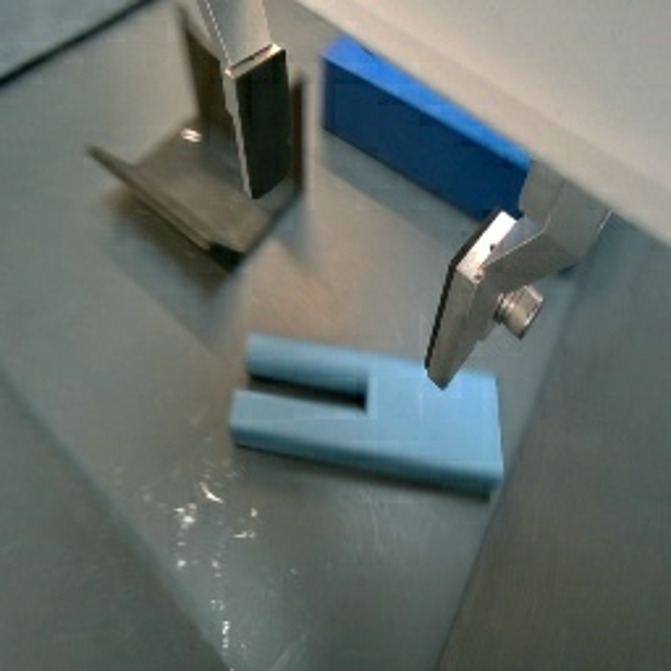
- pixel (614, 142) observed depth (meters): 0.06
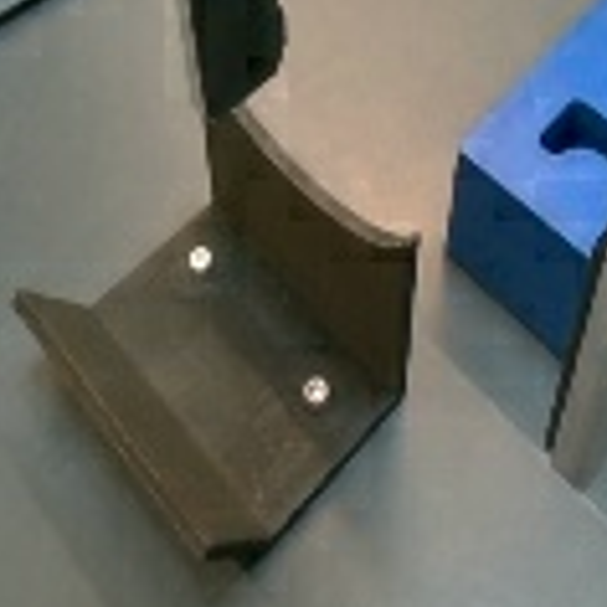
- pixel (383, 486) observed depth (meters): 0.32
